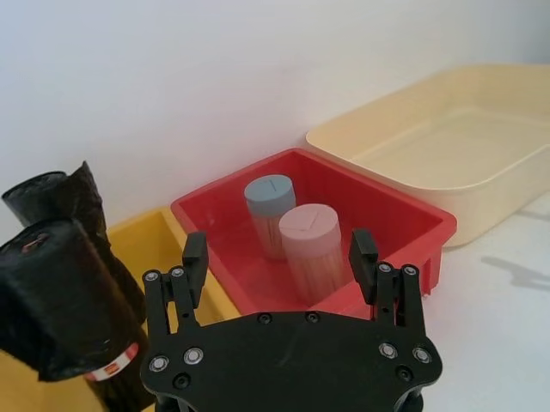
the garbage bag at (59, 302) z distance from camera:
16.9 centimetres.
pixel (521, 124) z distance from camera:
52.8 centimetres.
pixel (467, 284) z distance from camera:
31.9 centimetres.
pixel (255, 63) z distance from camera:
41.4 centimetres.
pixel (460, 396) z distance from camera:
24.8 centimetres.
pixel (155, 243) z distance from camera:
39.7 centimetres.
